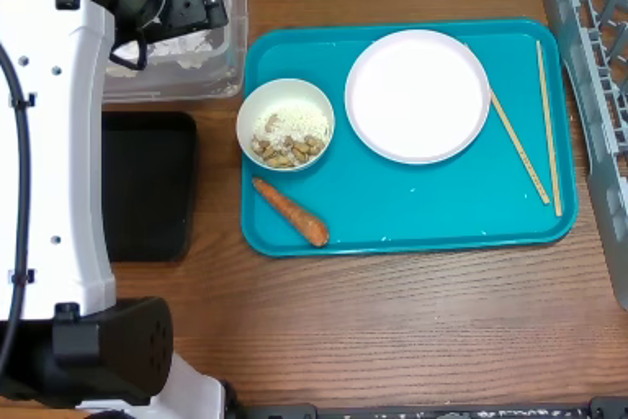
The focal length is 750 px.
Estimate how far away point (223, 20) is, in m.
0.622
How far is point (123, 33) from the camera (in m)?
0.598
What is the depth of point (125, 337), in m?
0.427
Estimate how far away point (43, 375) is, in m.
0.453
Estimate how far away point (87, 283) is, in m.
0.411
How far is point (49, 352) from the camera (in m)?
0.453
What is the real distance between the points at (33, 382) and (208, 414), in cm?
22.7
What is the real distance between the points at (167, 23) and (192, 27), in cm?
1.9
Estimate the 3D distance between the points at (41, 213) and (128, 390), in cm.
12.4
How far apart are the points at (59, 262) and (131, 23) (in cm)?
21.6
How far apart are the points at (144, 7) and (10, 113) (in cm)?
16.1
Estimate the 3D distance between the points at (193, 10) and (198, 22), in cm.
1.0
